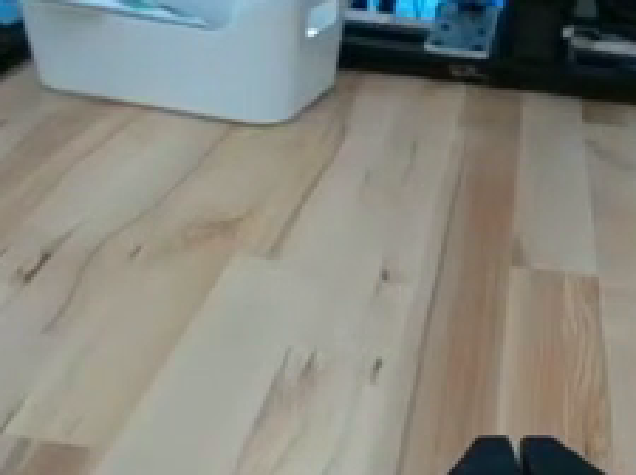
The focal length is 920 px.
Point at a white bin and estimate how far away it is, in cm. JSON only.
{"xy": [244, 69], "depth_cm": 57.0}
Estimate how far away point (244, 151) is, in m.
0.552
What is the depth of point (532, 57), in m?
0.713
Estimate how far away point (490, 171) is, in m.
0.564
